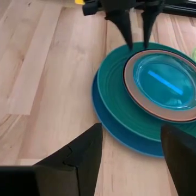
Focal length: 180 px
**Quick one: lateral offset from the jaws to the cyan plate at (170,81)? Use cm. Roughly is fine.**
right 10

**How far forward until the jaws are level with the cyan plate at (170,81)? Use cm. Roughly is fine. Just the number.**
28

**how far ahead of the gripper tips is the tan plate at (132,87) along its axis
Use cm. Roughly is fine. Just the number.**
23

